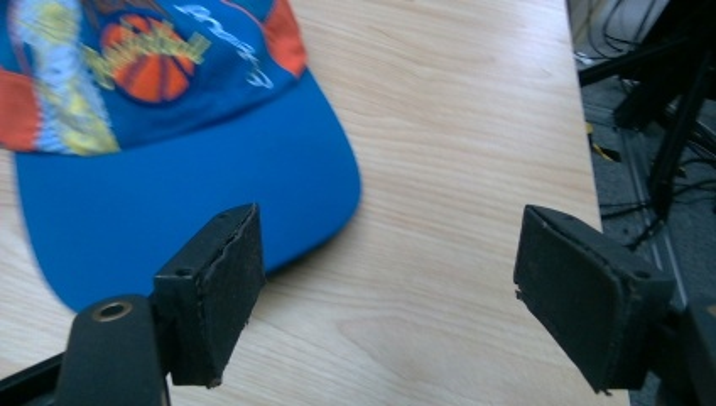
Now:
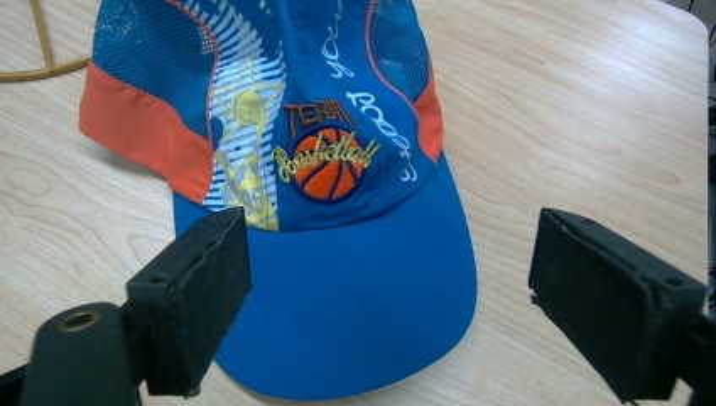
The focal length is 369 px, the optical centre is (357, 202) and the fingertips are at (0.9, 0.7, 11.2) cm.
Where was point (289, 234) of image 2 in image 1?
[128, 151]
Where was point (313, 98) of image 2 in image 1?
out of view
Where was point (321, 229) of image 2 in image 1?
[164, 139]
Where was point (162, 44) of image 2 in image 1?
out of view
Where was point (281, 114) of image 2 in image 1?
[80, 10]
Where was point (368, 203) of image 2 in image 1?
[212, 105]
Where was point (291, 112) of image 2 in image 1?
[89, 4]
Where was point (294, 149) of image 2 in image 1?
[99, 42]
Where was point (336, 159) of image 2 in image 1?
[157, 53]
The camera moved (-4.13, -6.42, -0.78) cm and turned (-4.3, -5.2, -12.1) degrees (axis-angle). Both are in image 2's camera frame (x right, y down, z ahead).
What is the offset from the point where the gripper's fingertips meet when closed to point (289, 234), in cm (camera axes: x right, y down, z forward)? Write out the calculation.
In image 1: (128, 151)
Lens distortion: small
Without the rotation = (128, 151) rotated by (4.3, 5.2, 12.1) degrees = (186, 84)
Shift in y = 84 − 234 = -150 px
Pixels from centre = 84 − 202 = -118 px
Depth = (focal length × move down − pixels from centre × move ahead) / shift = (369 × (-6.42) − (-118) × (-0.78)) / (-150) = (-2368.98 − 92.04) / (-150) = -2461.02 / (-150) = 16.4 cm
Right of the camera = (x − centre x) × depth / focal length = (289 − 357) × 16.4 / 369 = -3.0 cm
Down from the camera = (y − centre y) × depth / focal length = (234 − 202) × 16.4 / 369 = 1.4 cm
From the fingertips = (right, down, depth) − fingertips = (-3.0, 1.4, 16.4) − (0.9, 0.7, 11.2) = (-3.9, 0.7, 5.2) cm
If I closed now, would that point be between the fingertips? no
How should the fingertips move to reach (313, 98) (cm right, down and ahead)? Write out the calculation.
In image 1: out of view, so can't triangulate
Depth by eye ≈ 14.2 cm
Right of the camera = (x − centre x) × depth / focal length = (313 − 357) × 14.2 / 369 = -1.7 cm
Down from the camera = (y − centre y) × depth / focal length = (98 − 202) × 14.2 / 369 = -4.0 cm
From the fingertips = (right, down, depth) − fingertips = (-1.7, -4.0, 14.2) − (0.9, 0.7, 11.2) = (-2.6, -4.7, 3.0) cm
If I closed now, would that point be between the fingertips? no
